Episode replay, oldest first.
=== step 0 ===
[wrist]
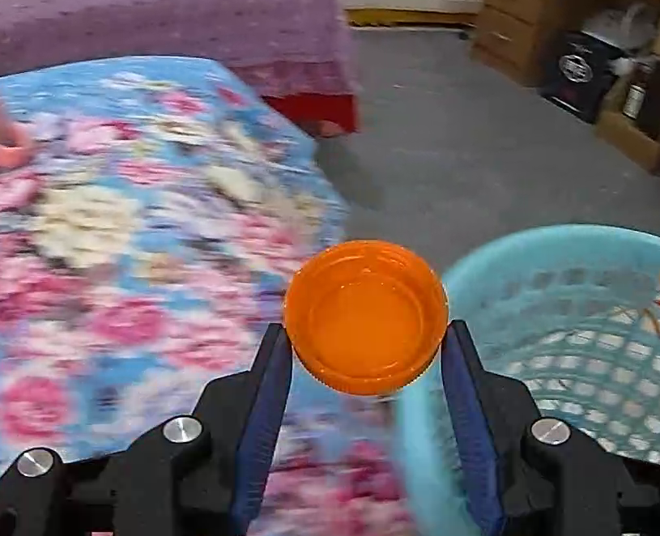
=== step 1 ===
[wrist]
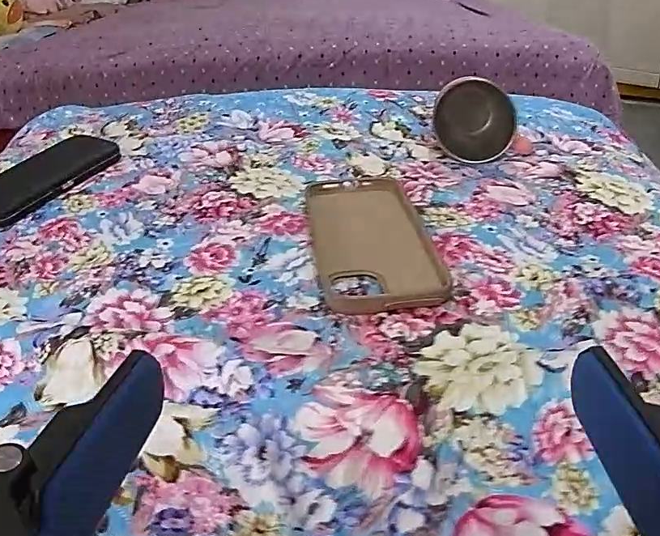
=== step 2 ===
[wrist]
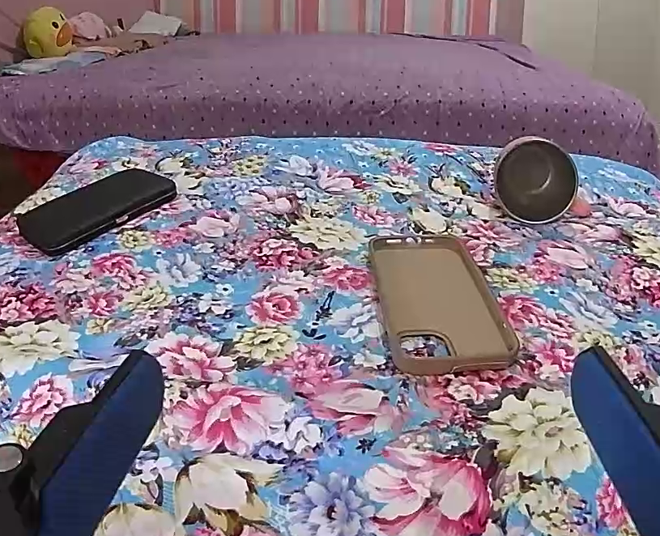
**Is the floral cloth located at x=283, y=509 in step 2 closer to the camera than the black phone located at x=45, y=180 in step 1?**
yep

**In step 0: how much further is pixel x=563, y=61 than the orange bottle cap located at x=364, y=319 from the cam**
~157.4 centimeters

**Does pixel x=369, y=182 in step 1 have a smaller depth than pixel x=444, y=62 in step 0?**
yep

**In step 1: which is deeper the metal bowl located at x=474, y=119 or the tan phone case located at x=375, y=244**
the metal bowl

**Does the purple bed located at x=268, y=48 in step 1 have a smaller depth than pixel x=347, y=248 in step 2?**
nope

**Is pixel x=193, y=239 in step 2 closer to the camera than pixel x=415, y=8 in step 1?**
yep

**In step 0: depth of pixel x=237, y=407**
~8.7 centimeters

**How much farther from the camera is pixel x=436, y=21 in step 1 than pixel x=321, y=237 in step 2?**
81.2 centimeters

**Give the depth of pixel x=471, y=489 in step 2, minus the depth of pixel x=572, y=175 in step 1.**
-19.7 centimeters

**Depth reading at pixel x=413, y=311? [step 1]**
~28.1 centimeters

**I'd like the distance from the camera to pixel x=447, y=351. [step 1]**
~24.9 centimeters

